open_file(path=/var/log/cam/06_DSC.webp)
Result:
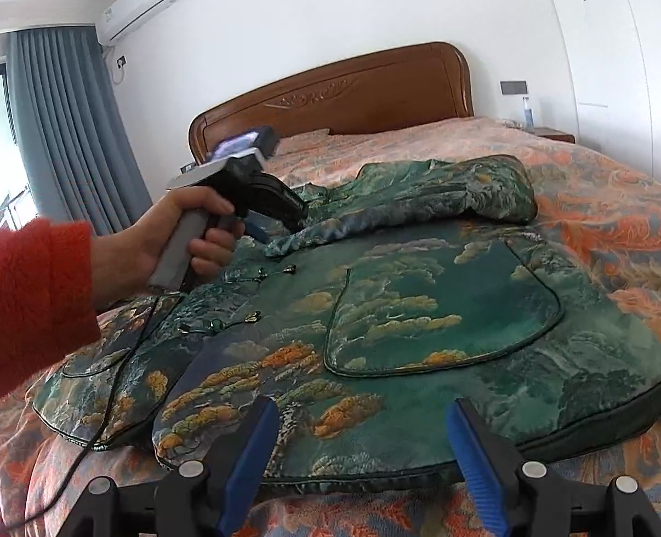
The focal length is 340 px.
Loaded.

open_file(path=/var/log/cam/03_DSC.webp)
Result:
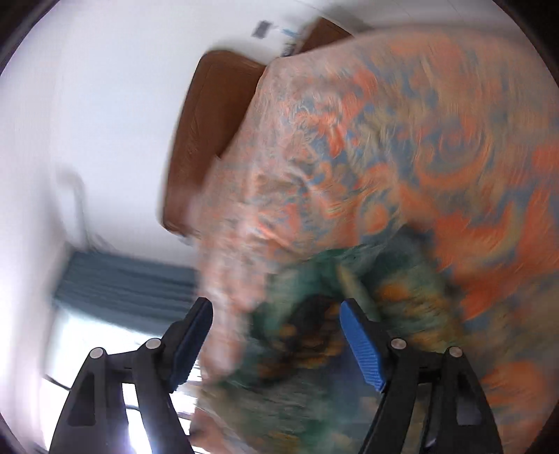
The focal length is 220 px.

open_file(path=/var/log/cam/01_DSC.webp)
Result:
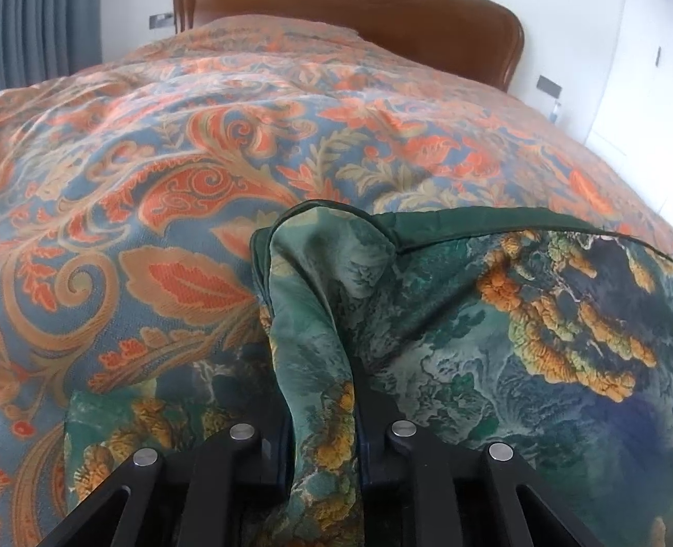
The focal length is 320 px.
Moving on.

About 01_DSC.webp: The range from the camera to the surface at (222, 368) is 0.101 metres.
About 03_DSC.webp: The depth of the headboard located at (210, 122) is 1.377 metres.
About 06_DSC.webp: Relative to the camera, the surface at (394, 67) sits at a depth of 1.652 metres.
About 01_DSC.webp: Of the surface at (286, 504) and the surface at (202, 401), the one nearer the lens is the surface at (286, 504).
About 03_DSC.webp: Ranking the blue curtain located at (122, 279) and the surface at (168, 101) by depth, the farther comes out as the blue curtain located at (122, 279).
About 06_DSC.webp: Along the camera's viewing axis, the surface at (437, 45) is 1.561 metres out.
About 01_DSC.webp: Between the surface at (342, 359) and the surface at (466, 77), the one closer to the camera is the surface at (342, 359).
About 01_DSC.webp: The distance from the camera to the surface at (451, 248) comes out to 0.135 metres.
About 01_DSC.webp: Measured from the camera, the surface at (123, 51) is 1.079 metres away.
